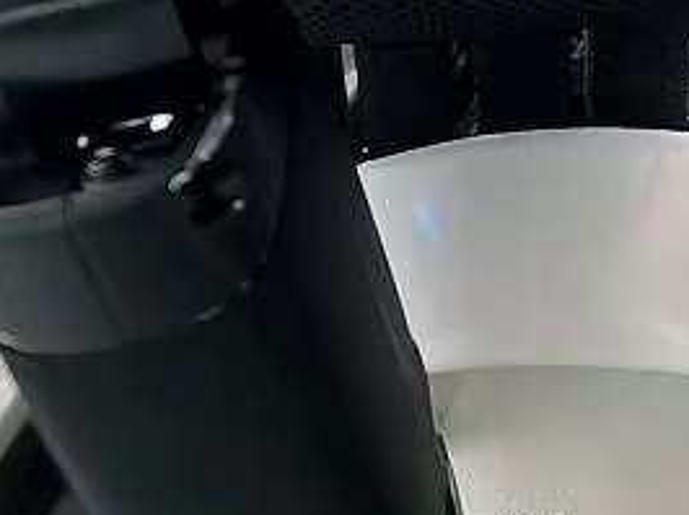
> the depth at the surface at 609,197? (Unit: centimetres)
10.4
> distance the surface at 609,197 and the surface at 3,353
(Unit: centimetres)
7.7
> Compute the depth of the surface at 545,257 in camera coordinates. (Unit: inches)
4.1
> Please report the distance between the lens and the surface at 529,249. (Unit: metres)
0.105
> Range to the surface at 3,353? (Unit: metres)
0.063
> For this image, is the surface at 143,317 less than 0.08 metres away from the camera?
yes
